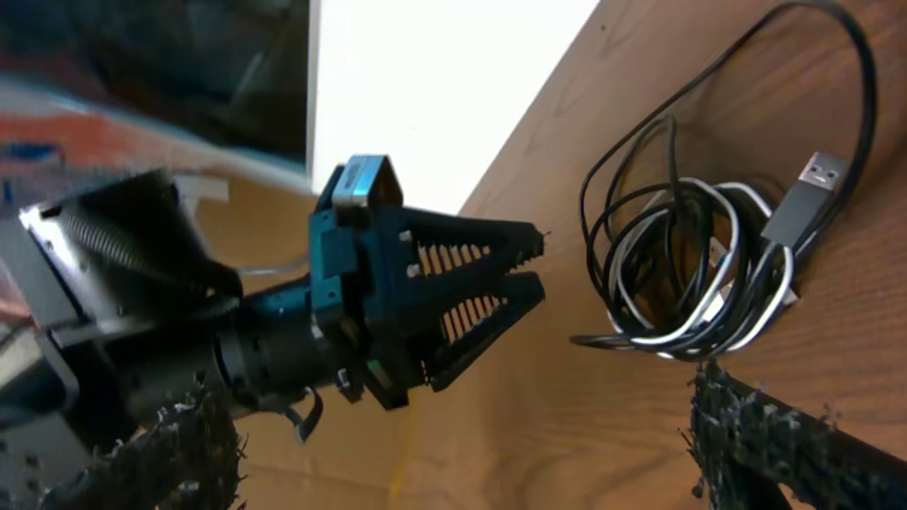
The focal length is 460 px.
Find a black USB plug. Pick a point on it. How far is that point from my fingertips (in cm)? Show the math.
Where the fingertips would meet: at (448, 421), depth ≈ 9.5 cm
Black USB plug: at (808, 197), depth ≈ 18.2 cm
Forward = object depth - fingertip depth = 18.2 - 9.5 = 8.7 cm
Right of the fingertips ≈ 14.4 cm
Down from the fingertips ≈ -5.7 cm
Distance = sqrt(forward^2 + right^2 + down^2) = sqrt(8.7^2 + 14.4^2 + (-5.7)^2) = 17.8 cm
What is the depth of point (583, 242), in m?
0.431
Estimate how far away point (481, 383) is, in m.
0.601
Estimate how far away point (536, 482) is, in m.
0.403
